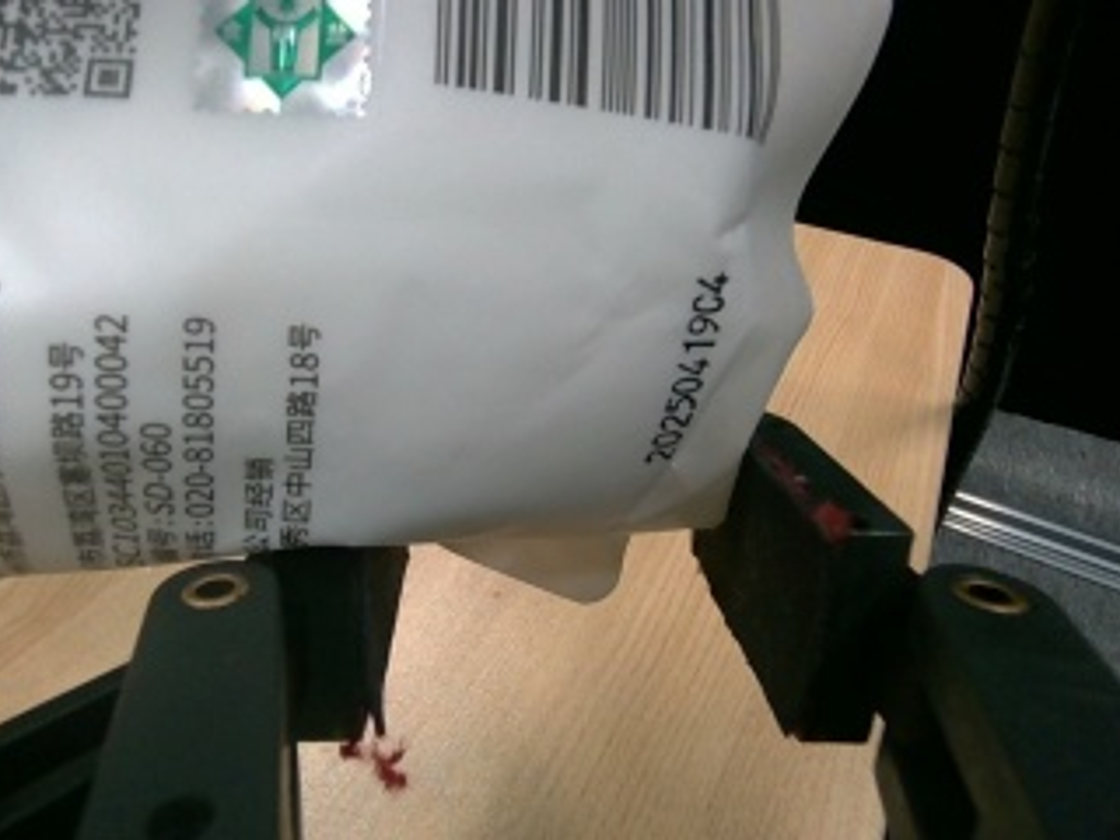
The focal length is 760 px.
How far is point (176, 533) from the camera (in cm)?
6.7
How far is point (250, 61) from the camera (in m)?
0.06
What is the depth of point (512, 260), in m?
0.06
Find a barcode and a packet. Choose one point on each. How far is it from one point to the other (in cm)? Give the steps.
Barcode: at (652, 61), depth ≈ 6.5 cm
Packet: at (229, 274), depth ≈ 5.9 cm
Gap in the image plane ≈ 3.9 cm
Depth gap = 6.5 - 5.9 = 0.6 cm
Straight-line distance = sqrt(gap in the image plane^2 + depth gap^2) = sqrt(3.9^2 + 0.6^2) = 3.9 cm
